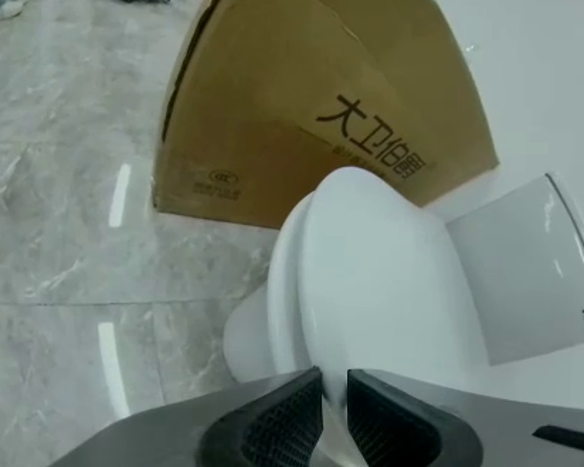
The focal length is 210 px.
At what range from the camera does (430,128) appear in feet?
1.297

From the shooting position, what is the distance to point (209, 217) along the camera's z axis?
1.860 ft

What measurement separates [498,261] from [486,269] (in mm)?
30

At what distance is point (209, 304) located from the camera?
1.559ft

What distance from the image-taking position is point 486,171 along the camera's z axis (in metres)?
0.533

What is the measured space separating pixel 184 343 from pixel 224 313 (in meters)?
0.113

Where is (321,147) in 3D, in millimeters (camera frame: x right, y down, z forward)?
(55, -177, 429)

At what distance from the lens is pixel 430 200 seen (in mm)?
661

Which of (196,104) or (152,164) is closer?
(196,104)

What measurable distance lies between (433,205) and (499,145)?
329 mm

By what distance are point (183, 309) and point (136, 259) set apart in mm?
150

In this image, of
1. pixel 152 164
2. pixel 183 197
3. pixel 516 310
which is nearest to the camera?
pixel 516 310

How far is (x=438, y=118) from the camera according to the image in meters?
0.370

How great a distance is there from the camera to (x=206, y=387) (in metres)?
0.377

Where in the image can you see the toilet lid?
[369,282]

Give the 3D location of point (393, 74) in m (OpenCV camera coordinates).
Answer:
(0.152, -0.269, 0.292)

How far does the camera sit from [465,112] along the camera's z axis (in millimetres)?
347

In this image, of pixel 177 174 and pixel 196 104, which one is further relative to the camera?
pixel 177 174
